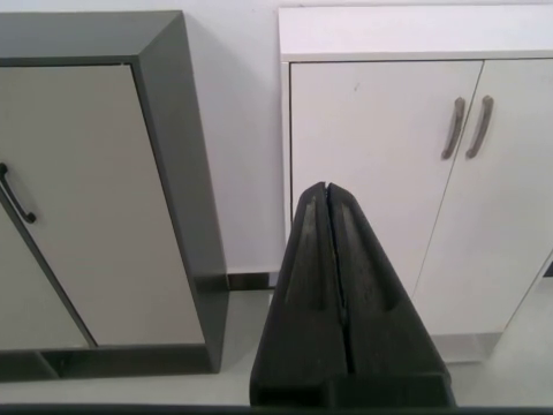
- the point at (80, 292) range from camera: 0.721 metres.
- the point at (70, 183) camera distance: 0.562 metres.
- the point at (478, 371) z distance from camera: 0.892 metres.
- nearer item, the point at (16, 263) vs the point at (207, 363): The point at (16, 263).
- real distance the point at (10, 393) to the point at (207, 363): 0.467 metres.
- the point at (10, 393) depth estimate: 0.916 metres.
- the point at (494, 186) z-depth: 0.561 metres.
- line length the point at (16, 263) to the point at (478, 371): 1.007 metres.
